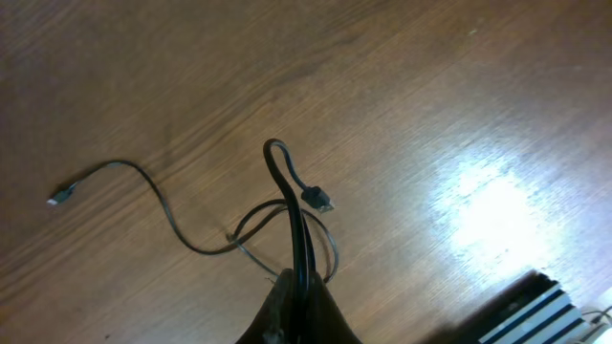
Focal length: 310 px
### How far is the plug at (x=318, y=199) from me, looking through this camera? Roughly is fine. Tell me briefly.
The camera is separated from the plug at (x=318, y=199) by 310 mm.

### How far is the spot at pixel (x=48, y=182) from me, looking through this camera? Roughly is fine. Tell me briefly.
The camera is separated from the spot at pixel (x=48, y=182) by 302 mm.

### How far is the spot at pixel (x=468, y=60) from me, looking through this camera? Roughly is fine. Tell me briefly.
The camera is separated from the spot at pixel (x=468, y=60) by 307 mm.

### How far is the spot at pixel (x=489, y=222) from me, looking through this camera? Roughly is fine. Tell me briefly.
The camera is separated from the spot at pixel (x=489, y=222) by 325 mm.

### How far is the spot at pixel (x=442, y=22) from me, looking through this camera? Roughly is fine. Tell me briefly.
The camera is separated from the spot at pixel (x=442, y=22) by 302 mm.

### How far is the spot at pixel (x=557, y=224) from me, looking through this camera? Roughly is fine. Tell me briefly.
The camera is separated from the spot at pixel (x=557, y=224) by 329 mm.

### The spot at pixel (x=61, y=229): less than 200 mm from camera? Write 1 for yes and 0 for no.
0

